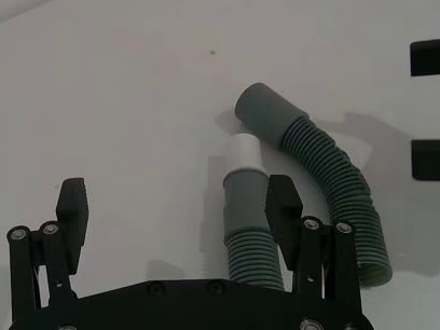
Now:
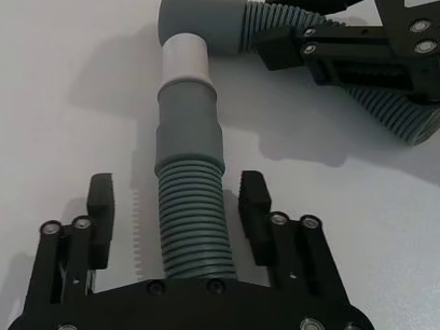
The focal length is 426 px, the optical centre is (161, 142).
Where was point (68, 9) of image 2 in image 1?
[140, 114]
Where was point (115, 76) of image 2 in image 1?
[181, 174]
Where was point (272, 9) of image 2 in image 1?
[316, 133]
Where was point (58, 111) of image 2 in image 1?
[134, 201]
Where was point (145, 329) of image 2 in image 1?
on the gripper
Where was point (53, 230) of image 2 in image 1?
on the gripper
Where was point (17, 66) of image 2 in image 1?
[99, 160]
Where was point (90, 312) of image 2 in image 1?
on the gripper
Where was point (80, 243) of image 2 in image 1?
on the gripper
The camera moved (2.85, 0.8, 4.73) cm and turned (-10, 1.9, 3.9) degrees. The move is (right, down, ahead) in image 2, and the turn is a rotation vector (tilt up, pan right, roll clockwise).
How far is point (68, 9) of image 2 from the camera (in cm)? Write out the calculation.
In image 1: (140, 114)
Lens distortion: small
Corrected for the turn = (140, 114) rotated by (10, -1.9, -3.9) degrees = (121, 40)
Parallax in x = 121 - 68 = 53 px
Pixels from centre = 121 - 161 = -40 px
Depth = (focal length * move right - pixels from centre * move ahead) / parallax = (426 * 2.85 - (-40) * 4.73) / 53 = (1214.1 - (-189.2)) / 53 = 1403.3 / 53 = 26.5 cm
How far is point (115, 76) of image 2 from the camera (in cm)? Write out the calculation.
In image 1: (181, 174)
Lens distortion: small
Corrected for the turn = (181, 174) rotated by (10, -1.9, -3.9) degrees = (166, 99)
Parallax in x = 166 - 115 = 51 px
Pixels from centre = 166 - 161 = 5 px
Depth = (focal length * move right - pixels from centre * move ahead) / parallax = (426 * 2.85 - 5 * 4.73) / 51 = (1214.1 - 23.65) / 51 = 1190.45 / 51 = 23.3 cm
